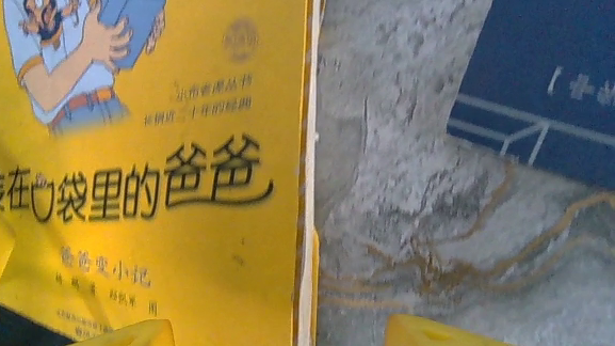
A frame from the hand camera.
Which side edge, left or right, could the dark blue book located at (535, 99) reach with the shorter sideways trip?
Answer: right
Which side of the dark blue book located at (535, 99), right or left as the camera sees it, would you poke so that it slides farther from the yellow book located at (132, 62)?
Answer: left
